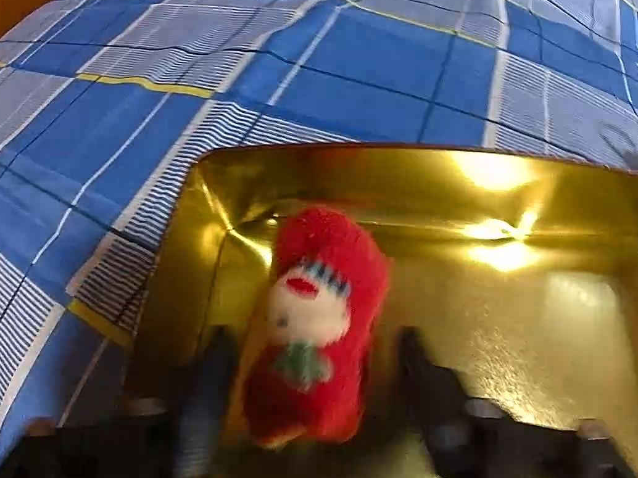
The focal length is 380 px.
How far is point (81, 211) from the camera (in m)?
0.194
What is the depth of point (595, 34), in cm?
32.7
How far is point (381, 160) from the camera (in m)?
0.146
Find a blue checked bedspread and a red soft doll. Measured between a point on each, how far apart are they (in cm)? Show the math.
Blue checked bedspread: at (451, 18), depth ≈ 28.1 cm
Red soft doll: at (304, 386), depth ≈ 8.9 cm
Offset across the image ≈ 26.0 cm
Depth offset = 28.1 − 8.9 = 19.2 cm
Straight-line distance = √(offset across the image² + depth offset²) = √(26.0² + 19.2²) = 32.3 cm
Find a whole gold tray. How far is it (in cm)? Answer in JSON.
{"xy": [575, 292], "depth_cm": 15.3}
